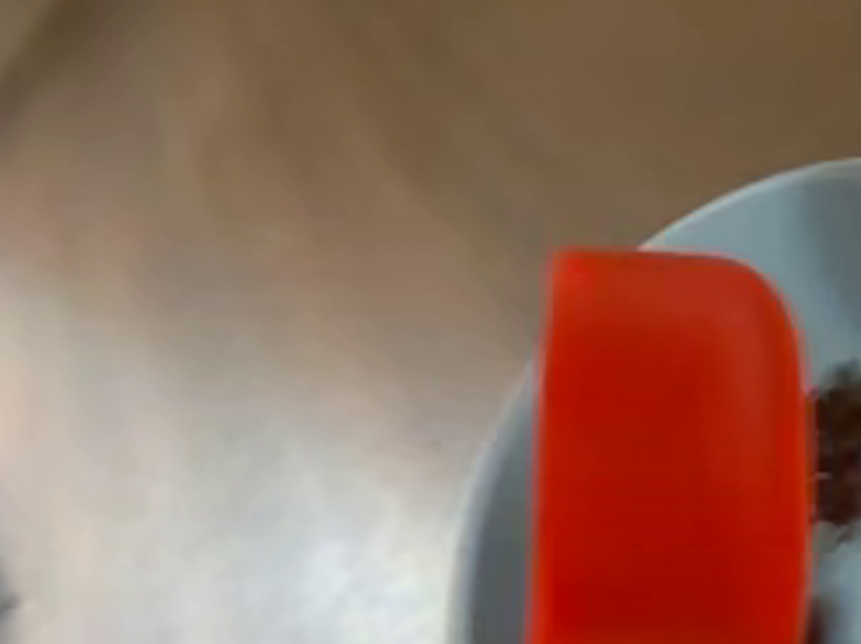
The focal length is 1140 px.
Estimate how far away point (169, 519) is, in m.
0.445
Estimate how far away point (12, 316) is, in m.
0.651
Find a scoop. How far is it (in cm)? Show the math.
Location: (673, 404)
Endpoints: (535, 513), (808, 529)
Apparent span = sqrt((808 - 535)**2 + (529 - 513)**2) = 273 px
Physical span ~ 2.3 cm
Depth = focal length * physical span / apparent span = 1140 * 2.3 / 273 = 9.6 cm
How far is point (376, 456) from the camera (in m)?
0.375
